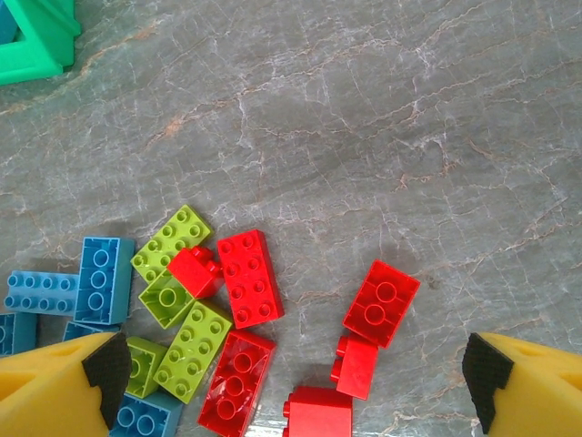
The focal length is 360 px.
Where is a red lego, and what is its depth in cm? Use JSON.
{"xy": [385, 296], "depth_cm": 22.9}
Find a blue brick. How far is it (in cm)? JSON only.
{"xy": [105, 268], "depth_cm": 27.0}
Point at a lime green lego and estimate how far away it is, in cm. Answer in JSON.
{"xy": [196, 343], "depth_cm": 24.9}
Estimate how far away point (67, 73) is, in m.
0.33
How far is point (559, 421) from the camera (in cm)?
6.2
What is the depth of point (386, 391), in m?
0.24
